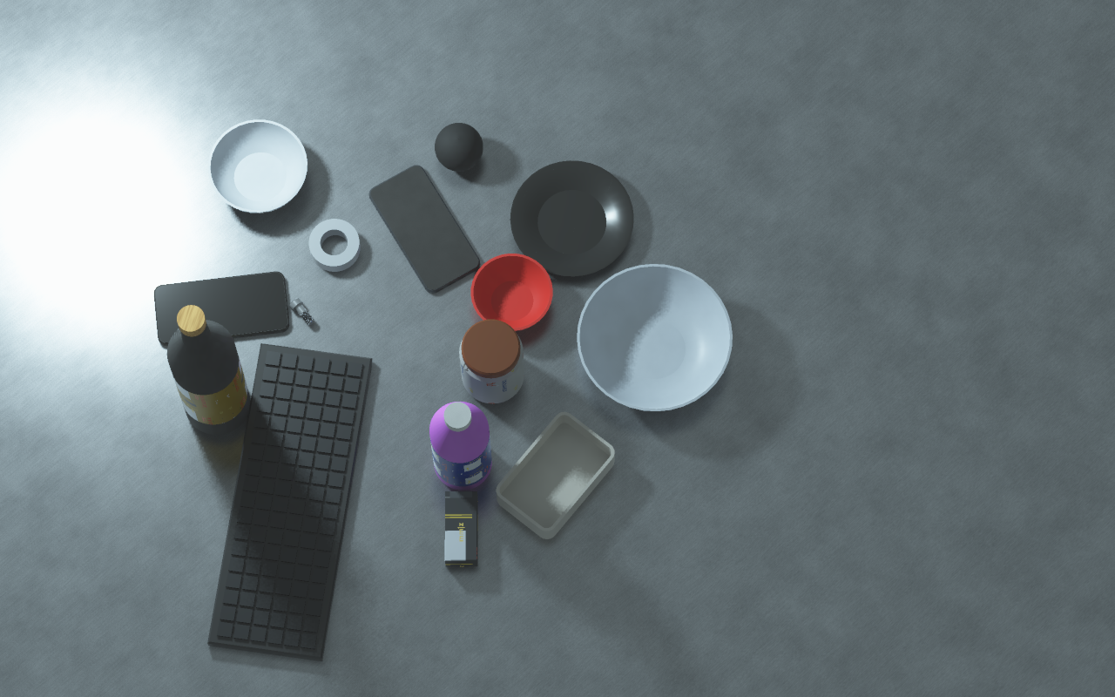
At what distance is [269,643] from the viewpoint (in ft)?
13.61

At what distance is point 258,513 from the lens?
4191 millimetres

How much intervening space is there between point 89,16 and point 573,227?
636 mm

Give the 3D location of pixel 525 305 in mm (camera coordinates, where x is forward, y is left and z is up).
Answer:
(4281, 37, 50)

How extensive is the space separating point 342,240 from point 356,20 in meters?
0.28

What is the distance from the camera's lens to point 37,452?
4.23 meters

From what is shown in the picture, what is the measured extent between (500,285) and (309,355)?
0.24m

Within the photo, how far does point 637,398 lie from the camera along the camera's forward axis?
4.23m

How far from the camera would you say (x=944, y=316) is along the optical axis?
427.7 centimetres

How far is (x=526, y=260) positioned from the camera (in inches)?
168.09

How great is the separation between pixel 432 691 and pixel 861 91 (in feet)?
2.88

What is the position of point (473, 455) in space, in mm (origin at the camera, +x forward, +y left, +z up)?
(4100, 93, -118)

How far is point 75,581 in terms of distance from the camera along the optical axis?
4186 mm

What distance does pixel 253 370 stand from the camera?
13.987 ft
